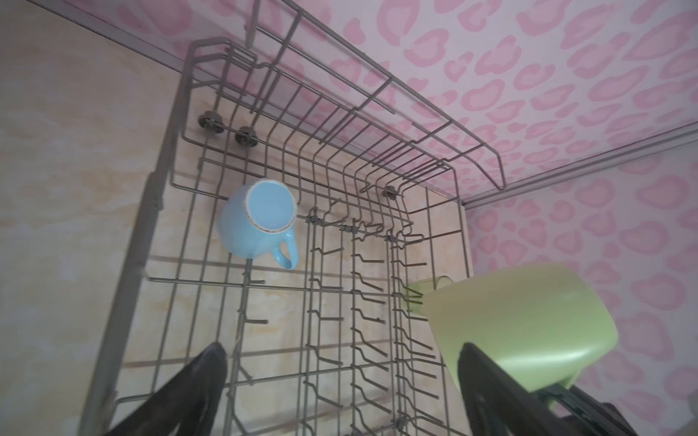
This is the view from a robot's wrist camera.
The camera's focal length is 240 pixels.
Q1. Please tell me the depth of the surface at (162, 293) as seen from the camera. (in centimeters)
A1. 30.3

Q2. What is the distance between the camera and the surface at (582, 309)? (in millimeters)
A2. 154

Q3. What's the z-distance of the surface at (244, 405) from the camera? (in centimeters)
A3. 32.6

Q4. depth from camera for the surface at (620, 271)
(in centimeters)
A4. 56.8

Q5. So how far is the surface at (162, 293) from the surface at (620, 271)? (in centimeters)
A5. 91.6

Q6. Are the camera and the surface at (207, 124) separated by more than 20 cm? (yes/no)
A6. Yes

